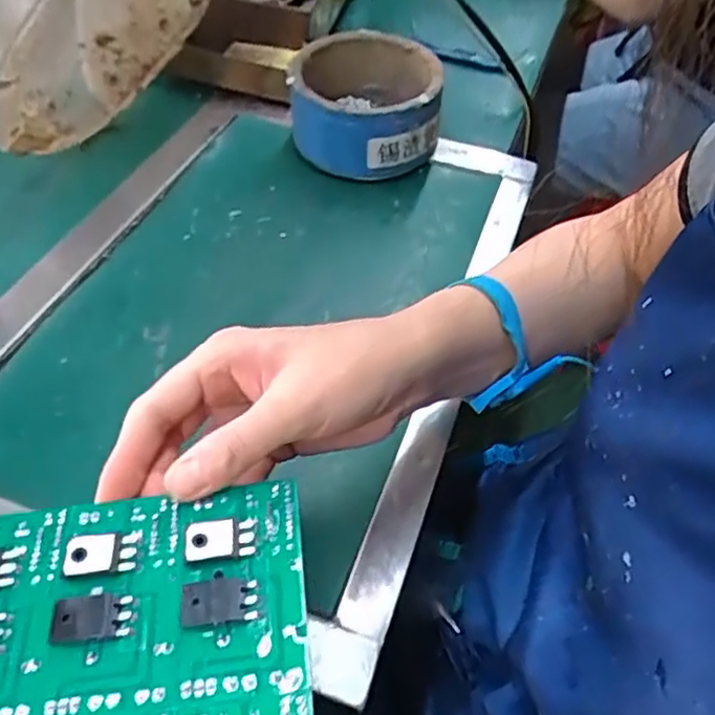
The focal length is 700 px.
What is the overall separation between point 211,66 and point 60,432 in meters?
0.40

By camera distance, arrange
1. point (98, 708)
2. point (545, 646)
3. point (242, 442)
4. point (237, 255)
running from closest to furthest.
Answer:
point (98, 708), point (242, 442), point (545, 646), point (237, 255)

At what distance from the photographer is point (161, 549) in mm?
263

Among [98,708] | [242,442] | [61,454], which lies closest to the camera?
[98,708]

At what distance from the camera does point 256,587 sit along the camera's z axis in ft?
0.82

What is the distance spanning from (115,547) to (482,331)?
194 millimetres

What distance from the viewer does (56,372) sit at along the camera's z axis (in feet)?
1.37

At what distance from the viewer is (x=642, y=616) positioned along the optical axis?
27.7 centimetres

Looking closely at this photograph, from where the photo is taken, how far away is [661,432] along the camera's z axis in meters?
0.27

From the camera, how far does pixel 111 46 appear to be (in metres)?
0.59

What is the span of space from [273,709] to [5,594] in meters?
0.11

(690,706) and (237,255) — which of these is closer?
(690,706)

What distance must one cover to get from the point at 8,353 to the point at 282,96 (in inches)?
13.68

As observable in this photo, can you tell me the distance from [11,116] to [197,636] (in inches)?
14.89

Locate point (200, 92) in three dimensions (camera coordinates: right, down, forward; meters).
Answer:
(-0.146, -0.247, 0.655)

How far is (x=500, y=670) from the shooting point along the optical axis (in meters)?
0.40

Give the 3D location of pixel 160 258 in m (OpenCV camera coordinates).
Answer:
(-0.139, -0.070, 0.497)

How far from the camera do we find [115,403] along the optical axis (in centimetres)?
41.6

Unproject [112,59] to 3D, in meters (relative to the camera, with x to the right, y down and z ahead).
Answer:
(-0.206, -0.251, 0.589)

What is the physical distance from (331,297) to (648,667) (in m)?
0.30

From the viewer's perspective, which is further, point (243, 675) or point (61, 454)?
point (61, 454)

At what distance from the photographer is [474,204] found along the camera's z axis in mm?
554

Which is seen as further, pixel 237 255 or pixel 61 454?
pixel 237 255
